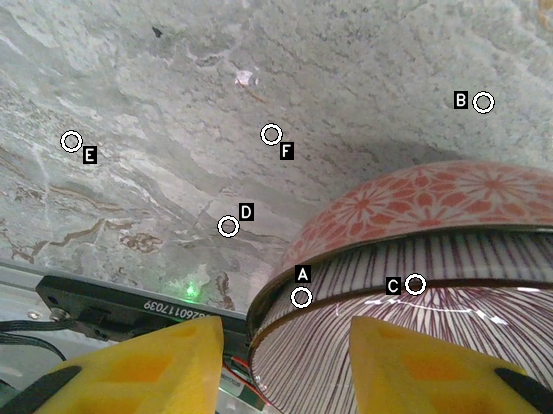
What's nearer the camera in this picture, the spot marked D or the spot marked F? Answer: spot marked F
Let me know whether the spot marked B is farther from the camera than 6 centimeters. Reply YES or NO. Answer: YES
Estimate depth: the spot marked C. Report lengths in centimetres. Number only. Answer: 5.9
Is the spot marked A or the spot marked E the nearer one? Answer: spot marked A
